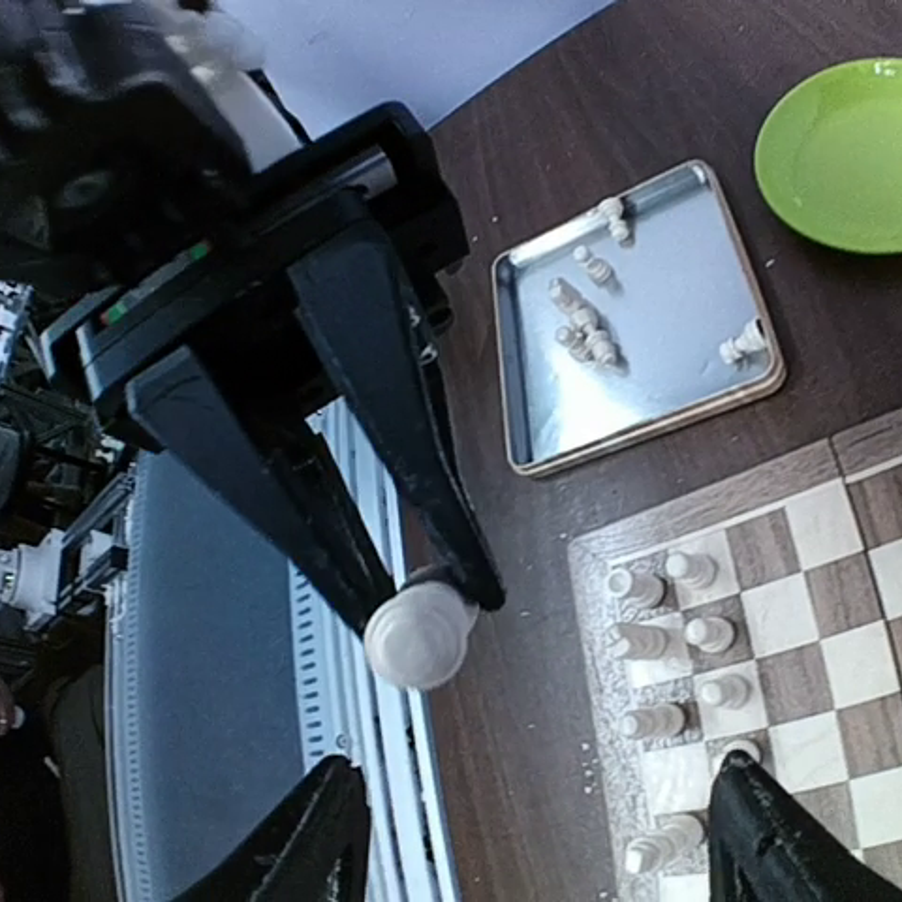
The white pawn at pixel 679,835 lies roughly 7 in from the fingertips.
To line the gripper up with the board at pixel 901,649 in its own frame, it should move 6 in right and 3 in down.
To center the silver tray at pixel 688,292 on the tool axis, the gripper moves 4 in right and 1 in up.
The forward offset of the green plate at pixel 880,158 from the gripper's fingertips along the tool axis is 11 in.
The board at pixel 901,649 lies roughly 8 in from the fingertips.
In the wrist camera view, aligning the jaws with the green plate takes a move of 8 in right and 5 in up.
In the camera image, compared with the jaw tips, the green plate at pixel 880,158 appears higher.
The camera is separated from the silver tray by 14 in.
